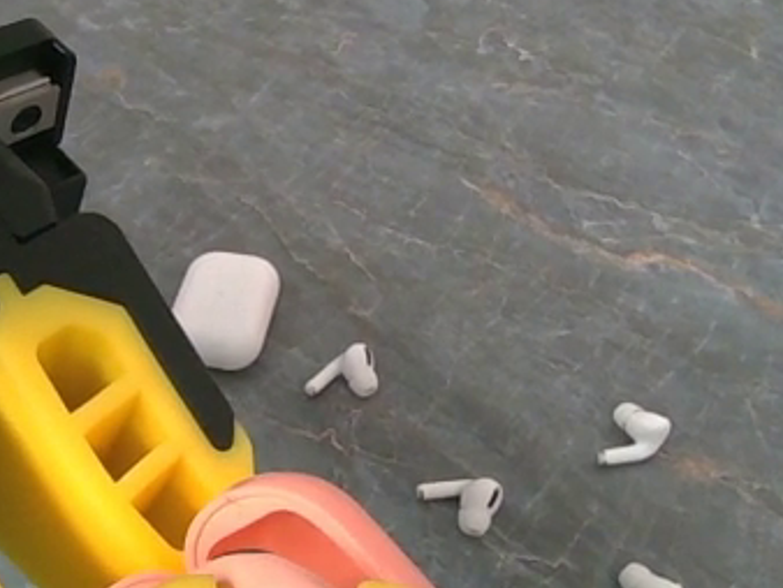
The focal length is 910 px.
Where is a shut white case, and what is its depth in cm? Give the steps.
Position in the image: (230, 309)
Opposite edges: (177, 295), (270, 323)
Apparent size = √((270 - 177)² + (323 - 295)²) = 97 px
Physical size ≈ 4.5 cm
Depth = focal length × physical size / apparent size = 910 × 4.5 / 97 = 42.2 cm
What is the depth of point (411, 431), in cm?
38.7
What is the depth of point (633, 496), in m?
0.36
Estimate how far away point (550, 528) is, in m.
0.36
